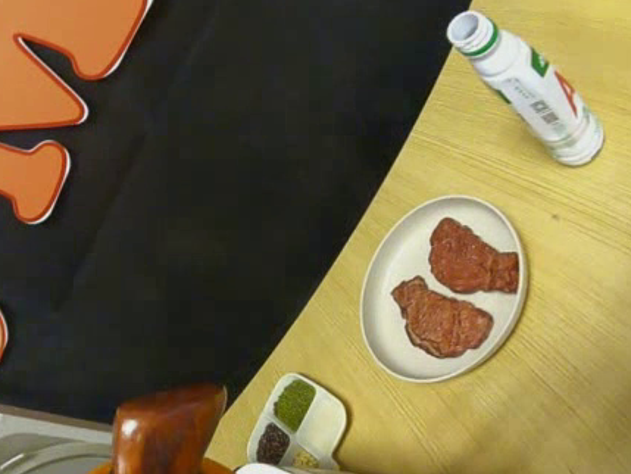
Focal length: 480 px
> What's the distance to the spot at pixel column 284, row 358 from the camera position? Roughly is fine. Write numbers in words.
Seventy-one centimetres
> camera to the spot at pixel column 2, row 61 distance pls
Roughly is fine. Write numbers in words.
Forty-two centimetres
> Has the spot at pixel column 436, row 215 got more than 20 centimetres of space between it and the camera?
Yes
> Is the separation between the spot at pixel column 8, row 49 and the camera under 29 centimetres?
No
> What's the front-to-back distance from the spot at pixel column 521, row 368 to the spot at pixel column 496, row 103, relative to the camera? Roughly is fine. Write numbers in words.
Thirteen centimetres
> How far is the spot at pixel column 474, row 89 from me, looking through this camera? Roughly is fine. Write numbers in words.
Fifty-seven centimetres
